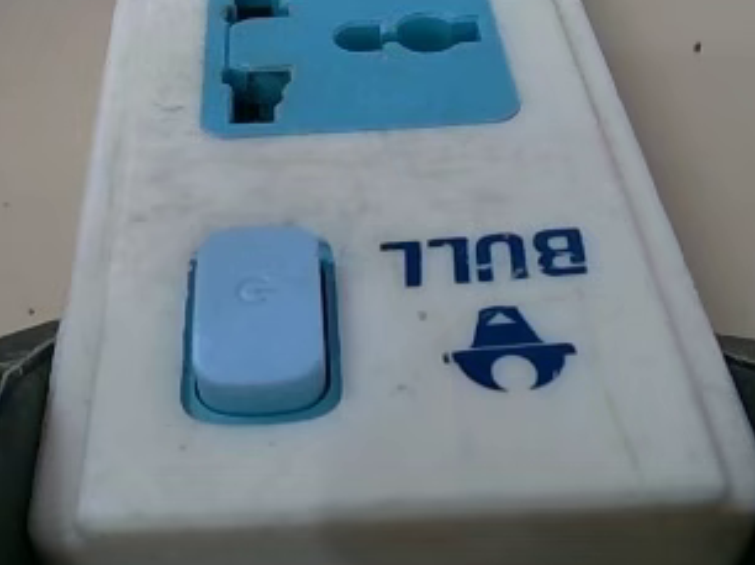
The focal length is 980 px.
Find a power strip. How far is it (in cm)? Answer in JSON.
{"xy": [393, 398], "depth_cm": 7.4}
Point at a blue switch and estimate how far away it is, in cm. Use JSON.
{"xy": [255, 317], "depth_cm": 7.7}
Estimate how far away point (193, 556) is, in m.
0.07
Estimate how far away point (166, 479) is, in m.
0.07
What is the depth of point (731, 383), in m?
0.07
